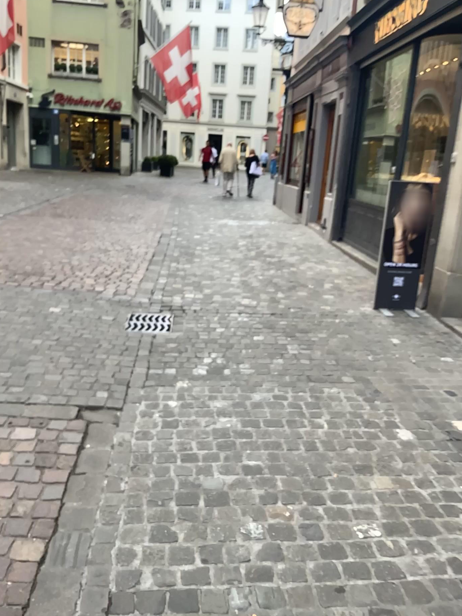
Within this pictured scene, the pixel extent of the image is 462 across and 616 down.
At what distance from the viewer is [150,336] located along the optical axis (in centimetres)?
409

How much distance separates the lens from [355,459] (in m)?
2.61

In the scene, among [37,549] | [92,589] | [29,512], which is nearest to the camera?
[92,589]

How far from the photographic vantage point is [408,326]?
15.1ft

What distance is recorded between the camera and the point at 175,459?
99.1 inches

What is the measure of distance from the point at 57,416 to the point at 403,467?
5.72 ft

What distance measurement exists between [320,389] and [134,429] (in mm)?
1213

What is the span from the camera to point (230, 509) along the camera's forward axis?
86.3 inches

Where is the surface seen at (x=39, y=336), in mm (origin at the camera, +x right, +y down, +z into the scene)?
(-1370, 206, 3862)

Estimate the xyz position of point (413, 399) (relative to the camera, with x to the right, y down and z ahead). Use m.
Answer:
(1.11, 0.56, 3.29)

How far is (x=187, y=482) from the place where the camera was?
2353 millimetres

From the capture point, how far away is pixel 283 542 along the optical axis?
2.03 meters

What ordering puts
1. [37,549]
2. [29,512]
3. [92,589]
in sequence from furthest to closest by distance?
[29,512] > [37,549] > [92,589]

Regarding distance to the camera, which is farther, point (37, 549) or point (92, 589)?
point (37, 549)

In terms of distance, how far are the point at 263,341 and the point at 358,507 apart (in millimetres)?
1949

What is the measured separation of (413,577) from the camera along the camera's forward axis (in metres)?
1.90

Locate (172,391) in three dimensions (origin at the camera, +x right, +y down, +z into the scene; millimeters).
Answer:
(-345, 498, 3206)

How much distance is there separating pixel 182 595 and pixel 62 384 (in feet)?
5.61

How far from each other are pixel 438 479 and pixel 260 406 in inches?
39.7

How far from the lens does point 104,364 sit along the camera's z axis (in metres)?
3.52

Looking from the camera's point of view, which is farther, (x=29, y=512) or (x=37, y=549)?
(x=29, y=512)

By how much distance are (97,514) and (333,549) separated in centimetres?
91
